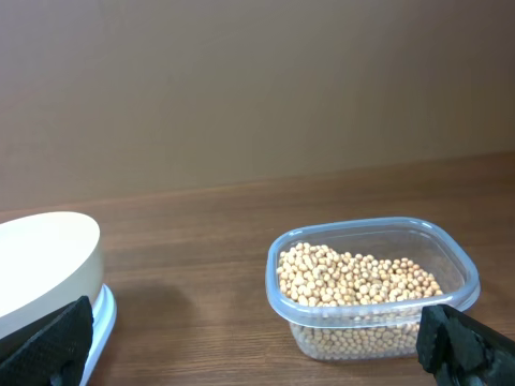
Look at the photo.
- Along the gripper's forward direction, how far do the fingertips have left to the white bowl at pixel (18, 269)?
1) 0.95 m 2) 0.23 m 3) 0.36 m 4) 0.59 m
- 2)
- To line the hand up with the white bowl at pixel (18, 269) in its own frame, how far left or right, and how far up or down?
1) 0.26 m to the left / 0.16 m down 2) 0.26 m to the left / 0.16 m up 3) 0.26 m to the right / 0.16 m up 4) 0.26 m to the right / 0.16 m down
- 1)
